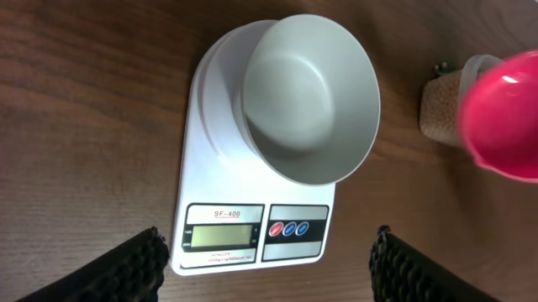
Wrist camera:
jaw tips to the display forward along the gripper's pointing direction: 10.0 cm
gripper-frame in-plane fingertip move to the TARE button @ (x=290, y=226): 1.9 cm to the right and 10.6 cm down
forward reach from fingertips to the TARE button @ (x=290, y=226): 13.1 cm
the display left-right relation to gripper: left
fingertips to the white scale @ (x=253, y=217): 14.7 cm
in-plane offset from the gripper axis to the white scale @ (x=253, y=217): 1.5 cm to the left and 8.6 cm down
